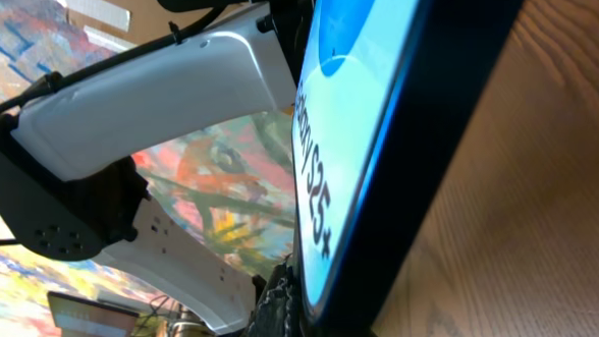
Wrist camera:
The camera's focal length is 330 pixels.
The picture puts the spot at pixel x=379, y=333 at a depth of 40.6 cm.
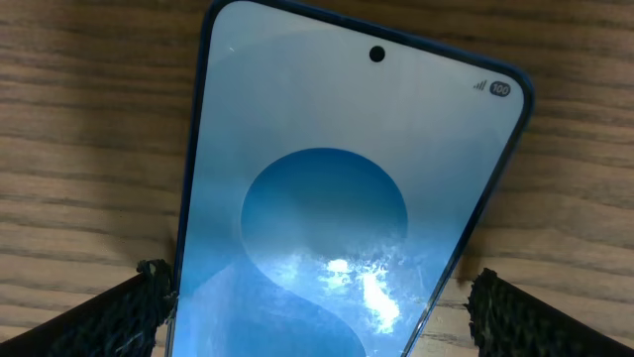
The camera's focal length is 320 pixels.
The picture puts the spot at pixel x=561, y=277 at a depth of 9.9 cm.
